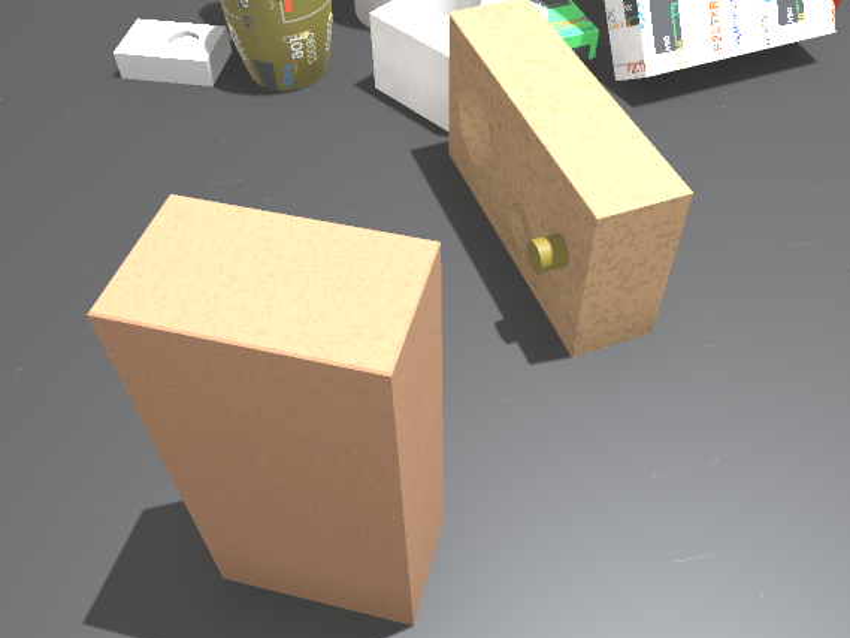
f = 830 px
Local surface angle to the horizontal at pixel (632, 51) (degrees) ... 90
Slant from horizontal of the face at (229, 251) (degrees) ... 0
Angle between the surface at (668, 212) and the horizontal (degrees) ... 90
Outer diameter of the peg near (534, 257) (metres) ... 0.018
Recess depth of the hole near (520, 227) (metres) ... 0.007
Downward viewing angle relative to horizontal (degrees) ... 49
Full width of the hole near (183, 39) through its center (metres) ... 0.023
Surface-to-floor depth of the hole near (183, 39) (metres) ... 0.004
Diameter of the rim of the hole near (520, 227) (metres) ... 0.030
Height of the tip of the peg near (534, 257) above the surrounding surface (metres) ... 0.015
